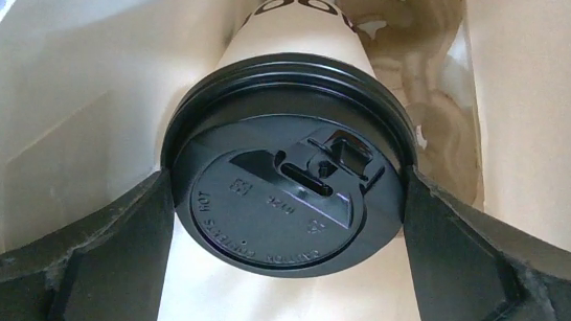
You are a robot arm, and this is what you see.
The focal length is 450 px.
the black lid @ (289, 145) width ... 7.3 cm
